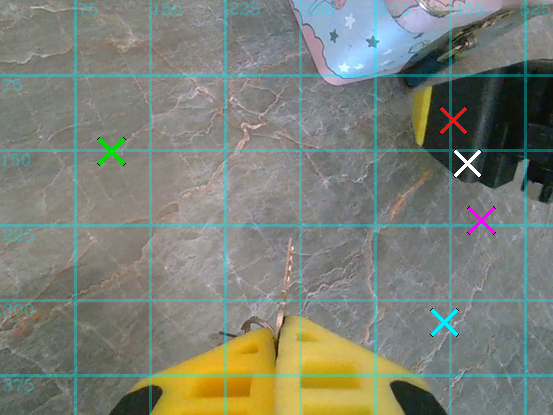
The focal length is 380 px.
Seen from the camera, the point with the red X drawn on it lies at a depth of 8.1 inches.
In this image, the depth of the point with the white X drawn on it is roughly 8.0 inches.
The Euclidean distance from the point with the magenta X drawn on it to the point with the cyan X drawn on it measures 3.3 inches.
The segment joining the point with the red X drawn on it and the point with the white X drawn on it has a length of 1.0 inches.
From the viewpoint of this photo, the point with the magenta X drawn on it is 10.7 inches away.
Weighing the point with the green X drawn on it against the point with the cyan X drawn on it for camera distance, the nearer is the point with the green X drawn on it.
